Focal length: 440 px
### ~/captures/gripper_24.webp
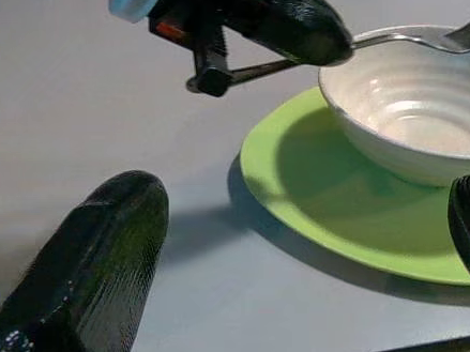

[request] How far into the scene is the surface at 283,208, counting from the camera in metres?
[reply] 0.251 meters
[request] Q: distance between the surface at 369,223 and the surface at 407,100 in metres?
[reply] 0.107 meters
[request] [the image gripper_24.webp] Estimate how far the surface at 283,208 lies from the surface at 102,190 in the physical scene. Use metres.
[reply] 0.175 meters
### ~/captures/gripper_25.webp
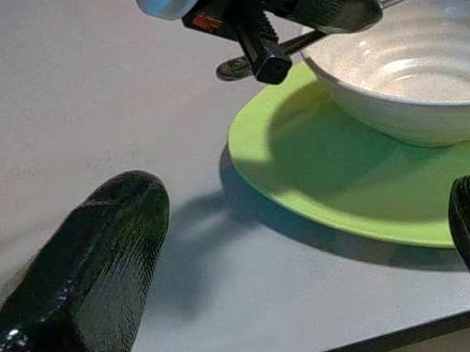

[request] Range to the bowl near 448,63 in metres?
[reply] 0.258 meters
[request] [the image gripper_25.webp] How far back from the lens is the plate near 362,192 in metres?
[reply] 0.219 meters
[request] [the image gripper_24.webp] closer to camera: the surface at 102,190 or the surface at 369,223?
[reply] the surface at 102,190
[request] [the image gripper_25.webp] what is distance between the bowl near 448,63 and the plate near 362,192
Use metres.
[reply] 0.112 meters
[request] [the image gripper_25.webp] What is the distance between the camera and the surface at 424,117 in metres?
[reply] 0.181 meters
